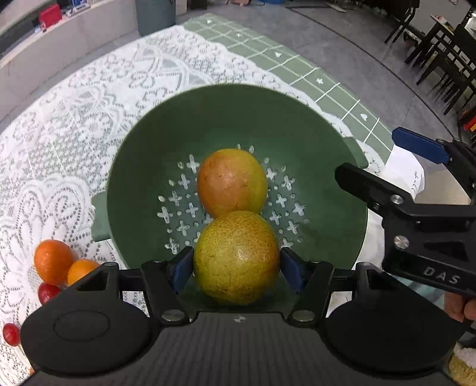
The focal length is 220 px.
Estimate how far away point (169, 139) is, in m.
0.190
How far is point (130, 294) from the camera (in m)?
0.177
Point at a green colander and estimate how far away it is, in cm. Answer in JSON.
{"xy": [149, 209], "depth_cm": 18.5}
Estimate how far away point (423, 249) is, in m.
0.069
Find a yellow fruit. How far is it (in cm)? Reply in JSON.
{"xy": [237, 251], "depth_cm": 12.4}
